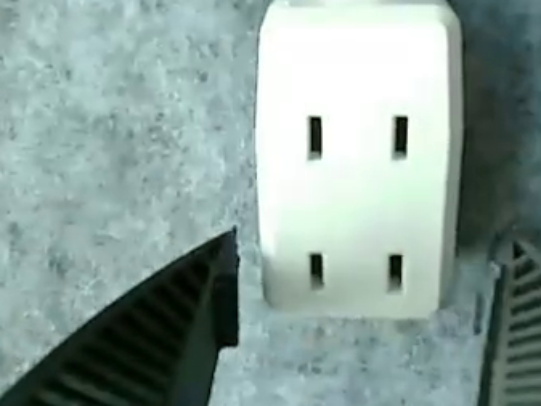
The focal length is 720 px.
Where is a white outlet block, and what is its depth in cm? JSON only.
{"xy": [360, 156], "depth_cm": 10.5}
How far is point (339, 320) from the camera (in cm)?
13.7
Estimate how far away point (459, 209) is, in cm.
12.4
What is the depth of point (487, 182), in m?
0.122
